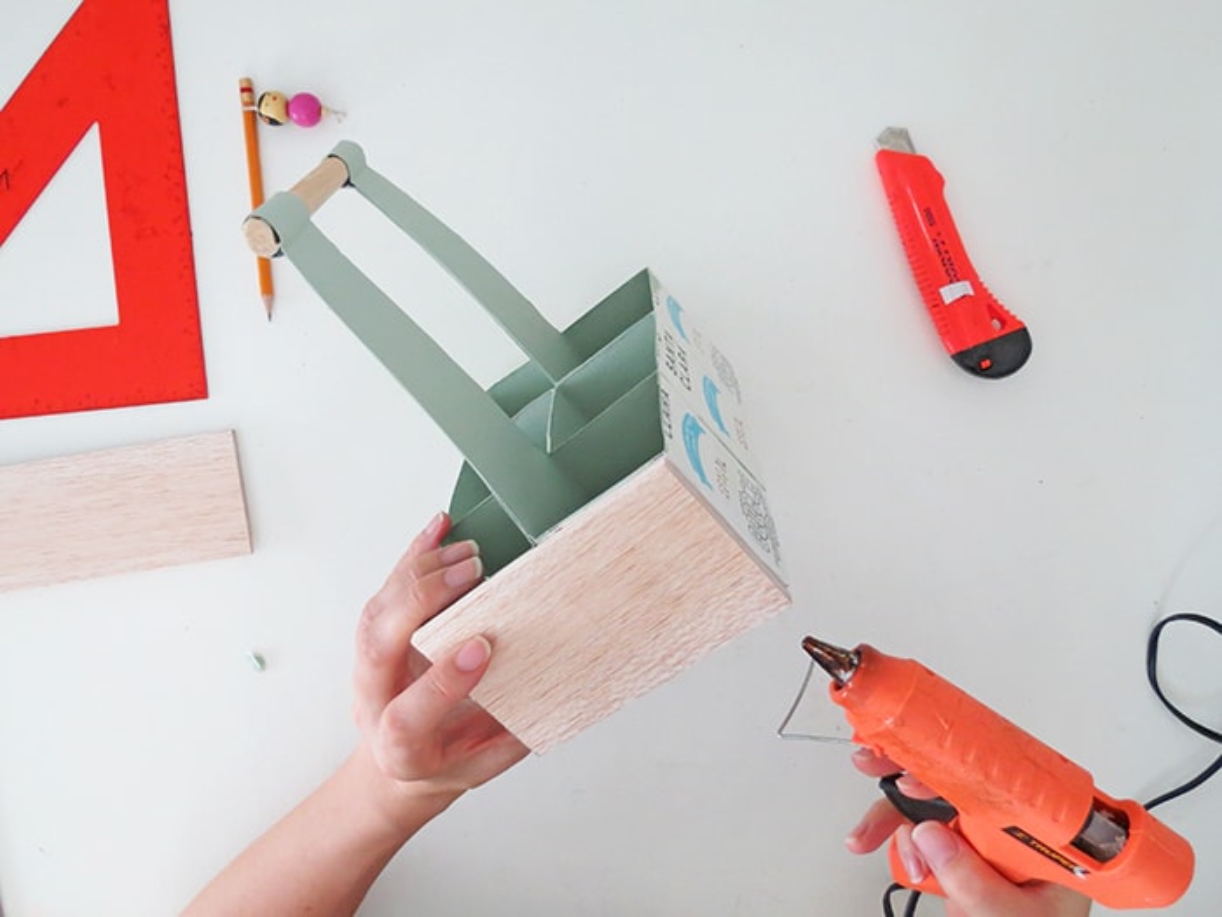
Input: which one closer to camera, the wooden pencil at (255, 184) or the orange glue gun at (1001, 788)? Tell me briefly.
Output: That's the orange glue gun.
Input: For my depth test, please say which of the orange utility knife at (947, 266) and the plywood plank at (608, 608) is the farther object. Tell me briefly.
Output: It's the orange utility knife.
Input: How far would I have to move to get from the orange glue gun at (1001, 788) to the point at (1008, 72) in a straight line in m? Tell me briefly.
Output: It's about 0.46 metres.
